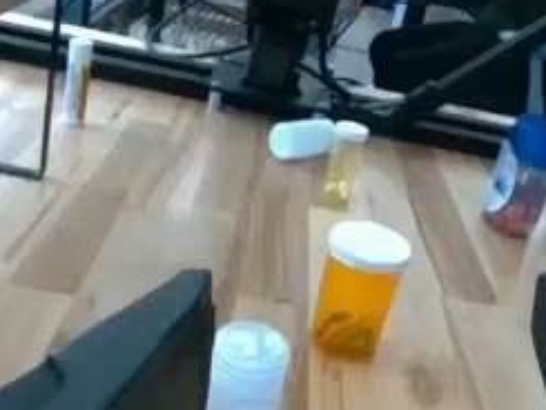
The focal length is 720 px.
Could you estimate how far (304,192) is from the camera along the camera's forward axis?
0.594m

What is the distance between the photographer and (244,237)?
509mm

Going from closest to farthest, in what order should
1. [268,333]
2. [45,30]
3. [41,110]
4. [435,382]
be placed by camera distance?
[268,333] < [435,382] < [41,110] < [45,30]

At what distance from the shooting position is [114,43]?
0.811 metres

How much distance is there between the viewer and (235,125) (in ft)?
2.320

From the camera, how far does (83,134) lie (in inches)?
24.34

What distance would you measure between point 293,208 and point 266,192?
0.097 ft

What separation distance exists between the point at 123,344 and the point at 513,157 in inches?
21.63

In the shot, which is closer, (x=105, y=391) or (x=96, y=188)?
(x=105, y=391)

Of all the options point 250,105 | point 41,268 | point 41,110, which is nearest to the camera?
point 41,268

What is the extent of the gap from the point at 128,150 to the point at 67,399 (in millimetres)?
552

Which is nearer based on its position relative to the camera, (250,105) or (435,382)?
(435,382)

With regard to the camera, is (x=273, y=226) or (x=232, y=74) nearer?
(x=273, y=226)

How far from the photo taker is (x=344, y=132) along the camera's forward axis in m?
0.575

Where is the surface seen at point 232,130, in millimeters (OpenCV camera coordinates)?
(-37, -72, 693)

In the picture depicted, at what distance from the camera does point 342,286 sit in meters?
0.386

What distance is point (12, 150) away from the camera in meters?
0.564

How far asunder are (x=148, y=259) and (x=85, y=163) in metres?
0.143

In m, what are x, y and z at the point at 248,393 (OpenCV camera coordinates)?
(-0.009, 0.075, 0.294)

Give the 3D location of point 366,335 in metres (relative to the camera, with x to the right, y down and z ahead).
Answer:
(0.052, 0.072, 0.399)

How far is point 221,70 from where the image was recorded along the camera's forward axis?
0.782 metres

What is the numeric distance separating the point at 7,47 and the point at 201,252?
40.4 cm

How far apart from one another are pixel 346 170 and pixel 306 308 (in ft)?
0.586
